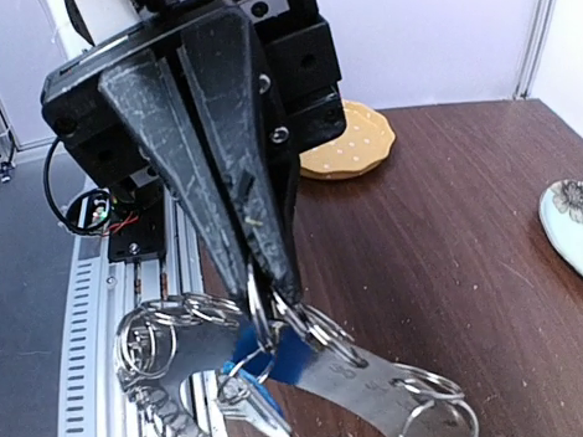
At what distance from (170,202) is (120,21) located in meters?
0.40

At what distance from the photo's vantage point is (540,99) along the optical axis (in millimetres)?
747

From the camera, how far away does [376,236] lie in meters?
0.48

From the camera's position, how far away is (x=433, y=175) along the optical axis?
0.56 meters

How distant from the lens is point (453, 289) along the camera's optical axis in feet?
1.41

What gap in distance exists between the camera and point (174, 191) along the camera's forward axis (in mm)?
97

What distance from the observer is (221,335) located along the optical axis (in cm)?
11.3

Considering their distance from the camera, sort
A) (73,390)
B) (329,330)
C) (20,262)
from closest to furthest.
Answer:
(329,330), (73,390), (20,262)

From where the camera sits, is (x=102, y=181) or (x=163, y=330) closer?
(x=163, y=330)

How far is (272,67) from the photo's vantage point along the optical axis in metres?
0.14

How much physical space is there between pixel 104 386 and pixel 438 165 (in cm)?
50.7

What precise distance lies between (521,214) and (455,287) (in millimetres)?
173

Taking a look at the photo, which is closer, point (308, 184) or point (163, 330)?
point (163, 330)

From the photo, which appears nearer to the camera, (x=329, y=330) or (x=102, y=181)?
(x=329, y=330)

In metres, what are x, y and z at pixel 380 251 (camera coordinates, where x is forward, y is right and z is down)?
(0.469, 0.100, 0.037)

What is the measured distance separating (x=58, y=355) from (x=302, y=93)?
0.37m

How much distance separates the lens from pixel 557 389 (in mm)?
340

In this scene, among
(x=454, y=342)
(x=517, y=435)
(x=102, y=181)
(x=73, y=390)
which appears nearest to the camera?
(x=102, y=181)

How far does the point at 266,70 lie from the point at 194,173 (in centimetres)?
4.5

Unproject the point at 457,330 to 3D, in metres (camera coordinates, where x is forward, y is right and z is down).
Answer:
(0.395, 0.169, 0.112)

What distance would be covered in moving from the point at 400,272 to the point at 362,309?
65mm

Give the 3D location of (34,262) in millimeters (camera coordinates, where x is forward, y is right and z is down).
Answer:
(450, -316, 53)

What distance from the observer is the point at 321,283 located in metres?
0.44
